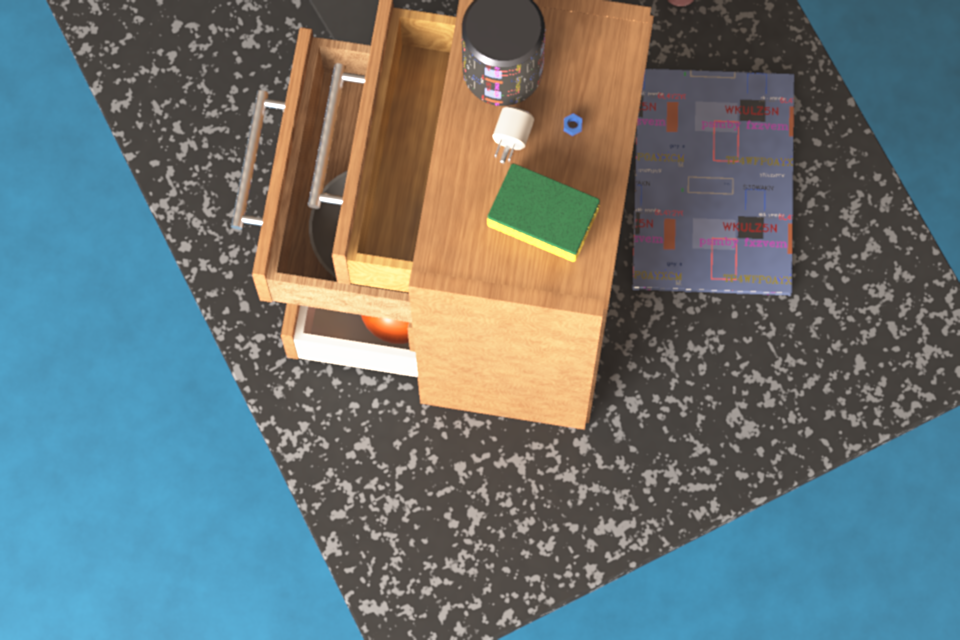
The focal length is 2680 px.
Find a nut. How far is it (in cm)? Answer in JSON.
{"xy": [575, 119], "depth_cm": 244.2}
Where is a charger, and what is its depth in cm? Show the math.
Position in the image: (512, 130)
Endpoints: (501, 162), (519, 109)
Size in the image = sqrt((519 - 501)**2 + (162 - 109)**2) = 56 px
Actual size ~ 5.1 cm
Depth = focal length * actual size / size in the image = 2680 * 5.1 / 56 = 244.1 cm
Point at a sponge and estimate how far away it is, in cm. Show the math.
Position in the image: (543, 212)
Endpoints: (498, 193), (588, 231)
Size in the image = sqrt((588 - 498)**2 + (231 - 193)**2) = 98 px
Actual size ~ 8.8 cm
Depth = focal length * actual size / size in the image = 2680 * 8.8 / 98 = 240.7 cm
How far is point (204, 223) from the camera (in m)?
2.906
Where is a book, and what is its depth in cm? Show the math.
Position in the image: (714, 182)
Endpoints: (711, 291), (717, 72)
Size in the image = sqrt((717 - 711)**2 + (291 - 72)**2) = 219 px
Actual size ~ 25.0 cm
Depth = focal length * actual size / size in the image = 2680 * 25.0 / 219 = 305.9 cm
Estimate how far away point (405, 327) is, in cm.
279.1
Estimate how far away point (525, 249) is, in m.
2.416
